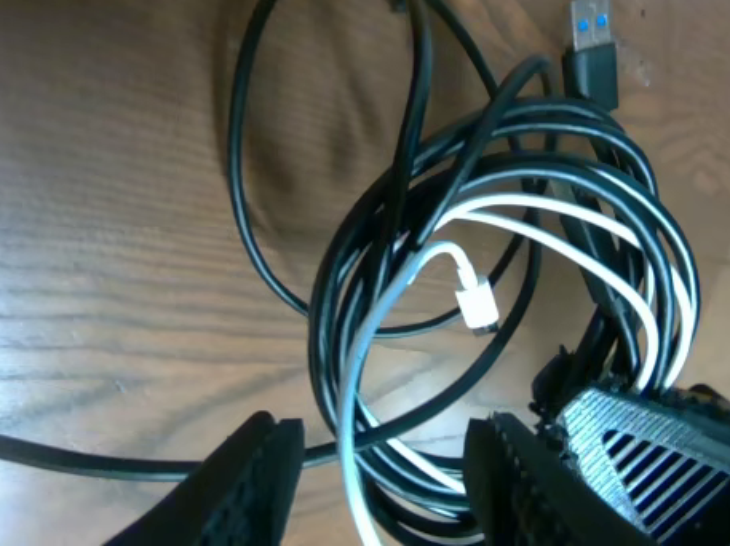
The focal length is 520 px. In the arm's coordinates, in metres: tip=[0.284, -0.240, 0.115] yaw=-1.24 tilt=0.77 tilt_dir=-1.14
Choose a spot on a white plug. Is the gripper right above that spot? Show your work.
White plug: at (476, 304)
Where the gripper would land: (129, 254)
Offset right in the picture ≈ 0.064 m
Offset up in the picture ≈ -0.003 m
Picture right, in the arm's axes = (cos(yaw), sin(yaw)) = (cos(-1.24), sin(-1.24)) = (0.325, -0.946)
Picture up, in the arm's axes = (-sin(yaw), cos(yaw)) = (0.946, 0.325)
Move = offset right × picture right + offset up × picture up = 0.064 × (0.325, -0.946) + (-0.003) × (0.946, 0.325) = (0.018, -0.062) m
Target = tip + move = (0.284, -0.240) + (0.018, -0.062) = (0.302, -0.302) m
Length of the move = √(0.018² + (-0.062)²) = 0.065 m
Lined up (within 0.02 m)? 0.065 ≥ 0.02, so no
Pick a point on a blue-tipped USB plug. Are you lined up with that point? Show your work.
Blue-tipped USB plug: at (596, 43)
Where the gripper would land: (129, 254)
Offset right in the picture ≈ 0.274 m
Offset up in the picture ≈ 0.072 m
Picture right, in the arm's axes = (cos(yaw), sin(yaw)) = (cos(-1.24), sin(-1.24)) = (0.325, -0.946)
Picture up, in the arm's axes = (-sin(yaw), cos(yaw)) = (0.946, 0.325)
Move = offset right × picture right + offset up × picture up = 0.274 × (0.325, -0.946) + 0.072 × (0.946, 0.325) = (0.157, -0.236) m
Target = tip + move = (0.284, -0.240) + (0.157, -0.236) = (0.441, -0.476) m
Length of the move = √(0.157² + (-0.236)²) = 0.283 m
Lined up (within 0.02 m)? 0.283 ≥ 0.02, so no
